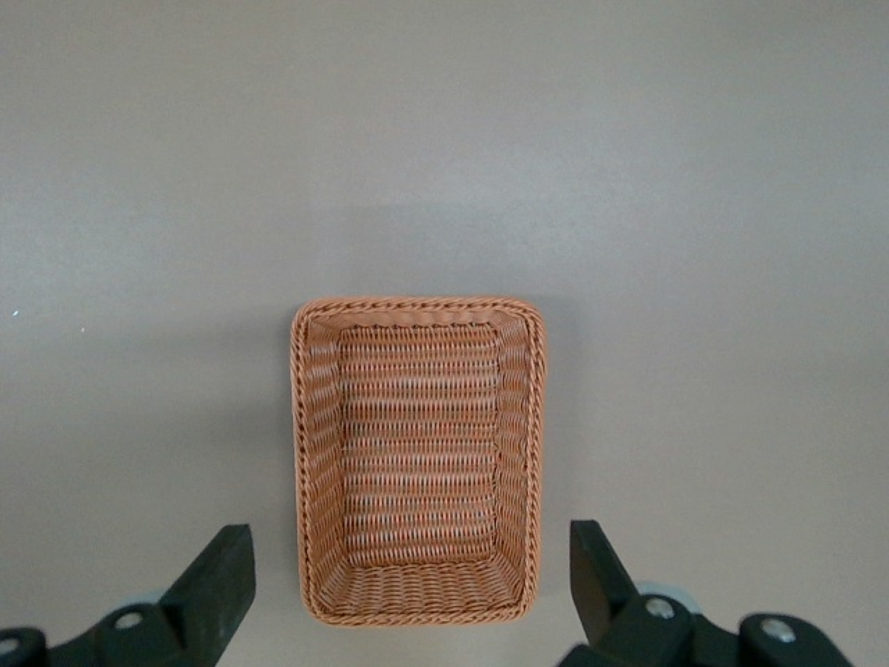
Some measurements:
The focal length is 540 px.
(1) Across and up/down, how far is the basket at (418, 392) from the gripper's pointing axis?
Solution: 16 millimetres left, 47 millimetres down
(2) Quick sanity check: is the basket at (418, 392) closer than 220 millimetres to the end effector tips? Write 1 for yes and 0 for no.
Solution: 0
